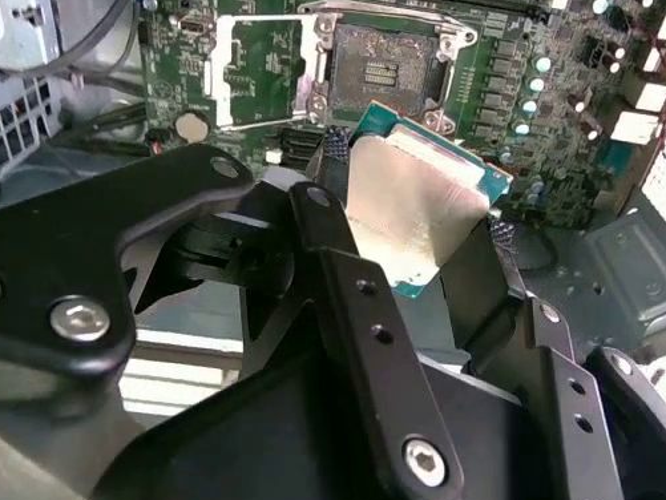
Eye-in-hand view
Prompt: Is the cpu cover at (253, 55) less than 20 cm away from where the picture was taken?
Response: no

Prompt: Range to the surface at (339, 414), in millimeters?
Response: 70

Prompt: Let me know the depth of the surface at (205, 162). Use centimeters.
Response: 10.3

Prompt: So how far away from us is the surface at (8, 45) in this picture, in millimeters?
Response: 238

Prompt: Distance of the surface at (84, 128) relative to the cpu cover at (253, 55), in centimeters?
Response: 12.8

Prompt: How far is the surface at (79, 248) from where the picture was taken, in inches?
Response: 2.9

